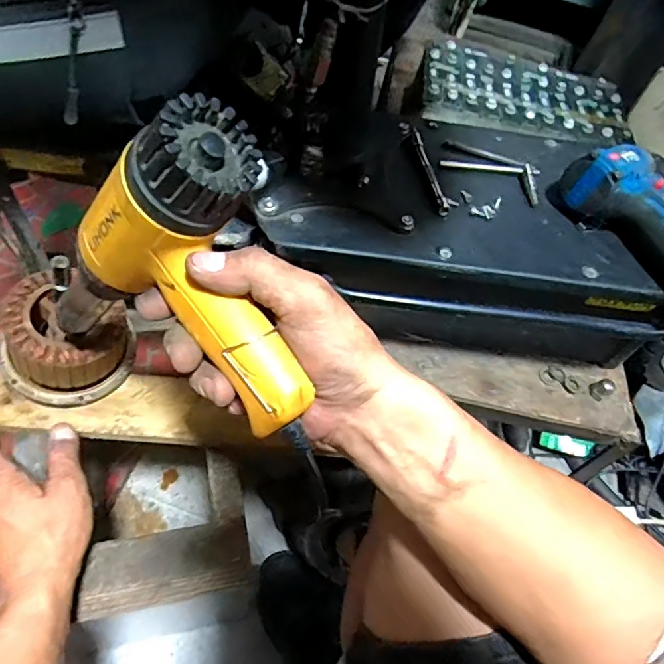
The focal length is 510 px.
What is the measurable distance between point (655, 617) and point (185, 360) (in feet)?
0.99

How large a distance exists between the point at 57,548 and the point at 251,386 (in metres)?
0.26

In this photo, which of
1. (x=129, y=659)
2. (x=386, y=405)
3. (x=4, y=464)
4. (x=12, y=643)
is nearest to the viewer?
(x=386, y=405)

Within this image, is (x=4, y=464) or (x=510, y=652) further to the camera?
(x=4, y=464)

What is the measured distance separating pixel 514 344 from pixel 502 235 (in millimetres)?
163

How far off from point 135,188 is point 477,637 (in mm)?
341

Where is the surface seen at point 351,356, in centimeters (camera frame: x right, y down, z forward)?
(1.0, 1.2, 26.4)

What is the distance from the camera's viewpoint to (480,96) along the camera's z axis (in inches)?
28.19

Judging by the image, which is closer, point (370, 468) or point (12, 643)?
point (370, 468)

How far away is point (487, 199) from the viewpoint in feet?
1.65

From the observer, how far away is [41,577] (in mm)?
373

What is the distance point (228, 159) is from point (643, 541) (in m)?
0.33

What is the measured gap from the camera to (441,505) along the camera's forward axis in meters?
0.29

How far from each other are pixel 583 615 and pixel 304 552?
0.47 meters

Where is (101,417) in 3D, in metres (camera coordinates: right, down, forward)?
(-0.230, 0.085, 0.513)

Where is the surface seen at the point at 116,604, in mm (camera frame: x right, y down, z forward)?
(-185, 234, 440)

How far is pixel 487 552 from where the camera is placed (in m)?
0.29

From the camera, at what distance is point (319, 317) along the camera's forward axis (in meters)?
0.26

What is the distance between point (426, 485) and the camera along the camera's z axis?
294 millimetres

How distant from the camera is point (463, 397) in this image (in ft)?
1.84

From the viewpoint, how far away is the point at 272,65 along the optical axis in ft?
1.60

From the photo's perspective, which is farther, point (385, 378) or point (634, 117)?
point (634, 117)

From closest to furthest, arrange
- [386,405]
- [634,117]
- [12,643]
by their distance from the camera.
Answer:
[386,405] → [12,643] → [634,117]
